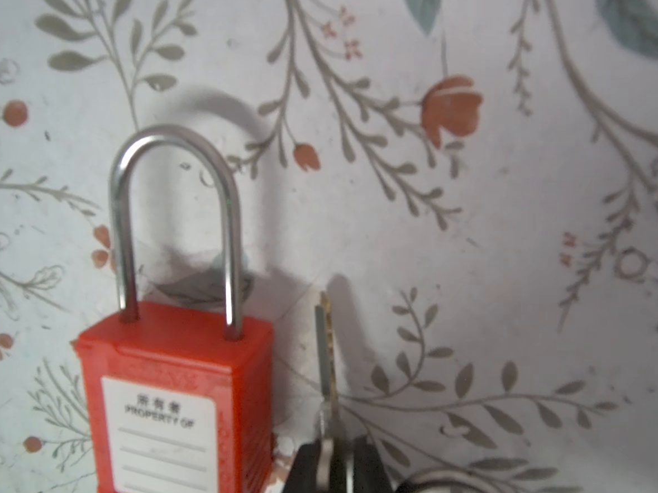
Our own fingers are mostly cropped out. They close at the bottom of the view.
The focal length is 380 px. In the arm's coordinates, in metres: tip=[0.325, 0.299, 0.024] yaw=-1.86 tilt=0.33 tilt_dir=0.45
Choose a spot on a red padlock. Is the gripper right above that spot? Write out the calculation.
Red padlock: pixel (178, 420)
Going straight down, the gripper lands at: (334, 465)
Error right in the image ≈ -0.031 m
Error up in the image ≈ 0.019 m
Image right, in the arm's axes = (cos(yaw), sin(yaw)) = (cos(-1.86), sin(-1.86)) = (-0.285, -0.958)
Image up, in the arm's axes = (-sin(yaw), cos(yaw)) = (0.958, -0.285)
Move = error right · image right + error up · image up = -0.031 · (-0.285, -0.958) + 0.019 · (0.958, -0.285) = (0.027, 0.024) m
New position = tip + move = (0.325, 0.299) + (0.027, 0.024) = (0.352, 0.323) m
Distance to move = √(0.027² + 0.024²) = 0.036 m
Lined up (within 0.02 m)? 0.036 ≥ 0.02, so no
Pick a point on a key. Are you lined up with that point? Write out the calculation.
Key: pixel (326, 356)
Going straight down, the gripper lands at: (334, 465)
Error right in the image ≈ -0.003 m
Error up in the image ≈ 0.026 m
Image right, in the arm's axes = (cos(yaw), sin(yaw)) = (cos(-1.86), sin(-1.86)) = (-0.285, -0.958)
Image up, in the arm's axes = (-sin(yaw), cos(yaw)) = (0.958, -0.285)
Move = error right · image right + error up · image up = -0.003 · (-0.285, -0.958) + 0.026 · (0.958, -0.285) = (0.026, -0.005) m
New position = tip + move = (0.325, 0.299) + (0.026, -0.005) = (0.351, 0.294) m
Distance to move = √(0.026² + (-0.005)²) = 0.026 m
Lined up (within 0.02 m)? 0.026 ≥ 0.02, so no
